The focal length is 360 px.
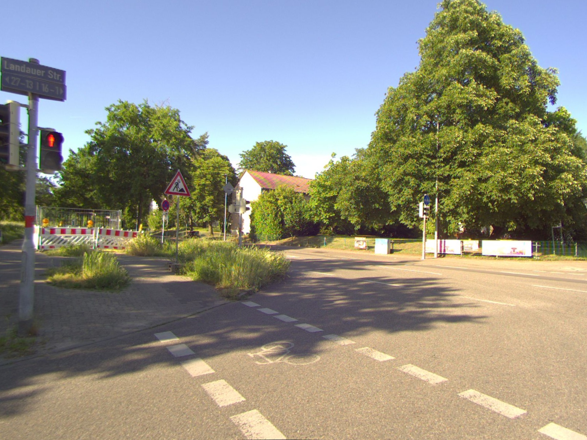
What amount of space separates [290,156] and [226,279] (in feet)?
230

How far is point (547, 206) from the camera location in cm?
2177

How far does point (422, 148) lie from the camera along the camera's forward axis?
22735mm

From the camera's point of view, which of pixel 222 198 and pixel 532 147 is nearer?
pixel 532 147

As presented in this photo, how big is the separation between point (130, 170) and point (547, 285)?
27.9m

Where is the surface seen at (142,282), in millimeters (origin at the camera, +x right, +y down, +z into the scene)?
(-3496, 1391, 8240)

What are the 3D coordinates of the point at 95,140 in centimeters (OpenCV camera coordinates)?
(-1568, -602, 2805)

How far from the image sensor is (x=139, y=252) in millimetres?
15055

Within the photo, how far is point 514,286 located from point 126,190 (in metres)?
24.4

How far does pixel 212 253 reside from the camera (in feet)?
33.7

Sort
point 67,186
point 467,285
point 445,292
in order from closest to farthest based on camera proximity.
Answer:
1. point 445,292
2. point 467,285
3. point 67,186

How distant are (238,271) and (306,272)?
368 centimetres

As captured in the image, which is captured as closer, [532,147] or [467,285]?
[467,285]

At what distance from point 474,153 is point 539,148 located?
3.35m

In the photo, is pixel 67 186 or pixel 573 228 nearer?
pixel 573 228

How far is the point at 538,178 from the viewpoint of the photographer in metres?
19.1

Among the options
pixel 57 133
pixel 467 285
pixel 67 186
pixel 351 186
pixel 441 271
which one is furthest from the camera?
pixel 67 186

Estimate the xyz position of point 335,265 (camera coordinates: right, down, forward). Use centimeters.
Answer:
(172, 178, 1481)

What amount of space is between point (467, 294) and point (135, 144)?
25051mm

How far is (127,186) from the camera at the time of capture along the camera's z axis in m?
27.2

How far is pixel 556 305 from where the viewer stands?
25.0 feet

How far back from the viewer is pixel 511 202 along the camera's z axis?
797 inches

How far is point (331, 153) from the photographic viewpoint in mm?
36284
